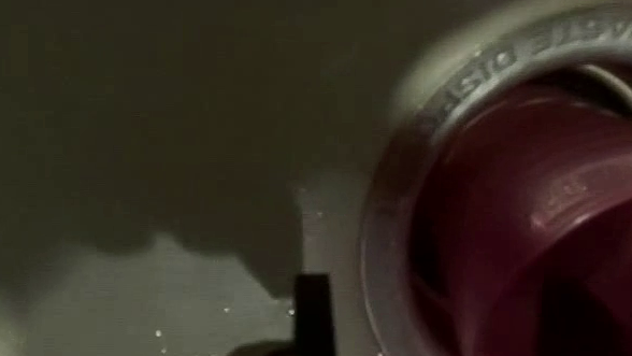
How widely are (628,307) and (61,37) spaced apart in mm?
143

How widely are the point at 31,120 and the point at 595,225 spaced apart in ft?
0.426

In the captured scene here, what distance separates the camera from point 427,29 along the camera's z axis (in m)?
0.171

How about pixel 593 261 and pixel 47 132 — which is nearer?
pixel 47 132

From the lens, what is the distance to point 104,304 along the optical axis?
0.575 ft

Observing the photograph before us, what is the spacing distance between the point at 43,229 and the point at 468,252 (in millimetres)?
92

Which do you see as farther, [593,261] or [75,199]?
[593,261]

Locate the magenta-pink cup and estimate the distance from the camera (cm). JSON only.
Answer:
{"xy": [521, 176], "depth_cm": 16.7}

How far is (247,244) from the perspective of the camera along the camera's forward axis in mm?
177

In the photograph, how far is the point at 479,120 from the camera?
183 mm

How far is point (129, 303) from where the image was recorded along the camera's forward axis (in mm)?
176

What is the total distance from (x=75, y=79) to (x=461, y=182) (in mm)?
86

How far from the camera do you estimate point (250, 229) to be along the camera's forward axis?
0.176 metres

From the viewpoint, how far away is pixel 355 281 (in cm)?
18.4

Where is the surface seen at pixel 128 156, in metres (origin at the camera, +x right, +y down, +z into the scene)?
(-0.040, -0.004, 0.168)

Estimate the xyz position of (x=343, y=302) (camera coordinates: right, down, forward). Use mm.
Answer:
(6, 30, 185)

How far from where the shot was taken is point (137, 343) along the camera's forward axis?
0.586ft
